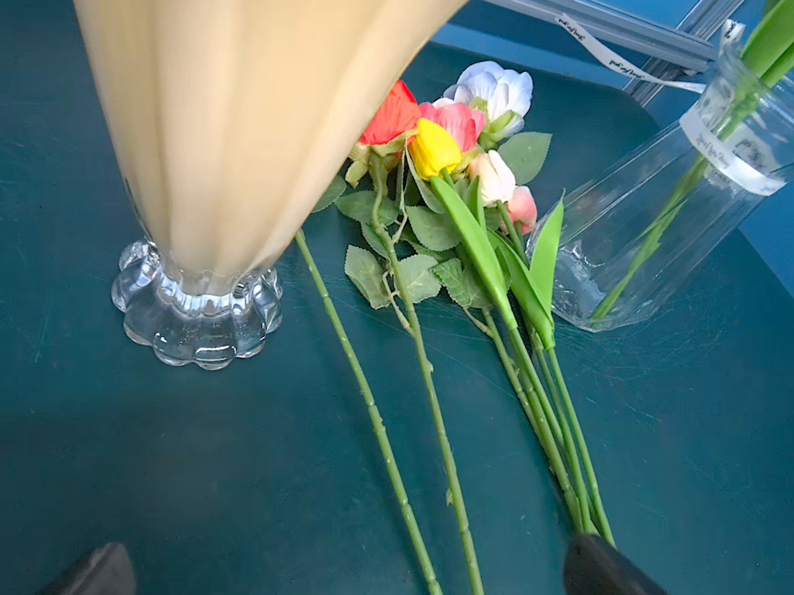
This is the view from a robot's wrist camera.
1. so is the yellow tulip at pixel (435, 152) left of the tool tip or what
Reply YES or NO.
NO
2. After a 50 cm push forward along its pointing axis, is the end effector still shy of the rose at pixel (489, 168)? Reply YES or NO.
NO
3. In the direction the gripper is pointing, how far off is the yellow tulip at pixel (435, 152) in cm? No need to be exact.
27
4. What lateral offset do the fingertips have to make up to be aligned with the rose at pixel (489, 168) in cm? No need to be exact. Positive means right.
11
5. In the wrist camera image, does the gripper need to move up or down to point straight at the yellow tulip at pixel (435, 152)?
up
